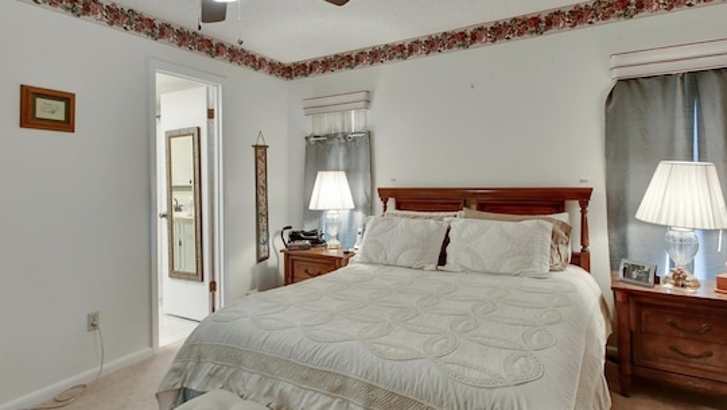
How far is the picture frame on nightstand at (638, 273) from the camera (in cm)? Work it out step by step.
Edge pixels: (619, 269), (656, 276)
Real span ≈ 23.1 cm
Span in the image = √((656 - 619)² + (276 - 269)²) = 38 px
Focal length ≈ 410 px
Distance = focal length × real span / span in the image = 410 × 23.1 / 38 = 249.2 cm
